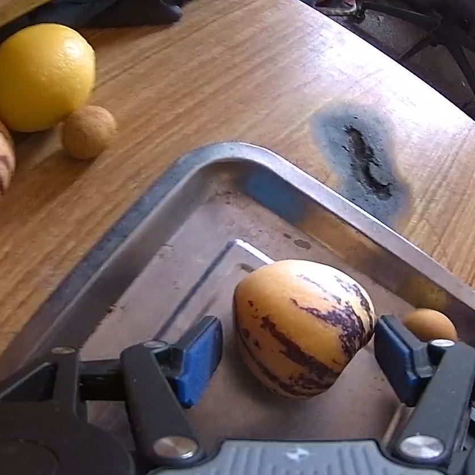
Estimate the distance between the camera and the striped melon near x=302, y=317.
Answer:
5.2 inches
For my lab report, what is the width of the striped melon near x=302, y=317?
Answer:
1.8 inches
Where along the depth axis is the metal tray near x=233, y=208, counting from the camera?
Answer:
8.0 inches
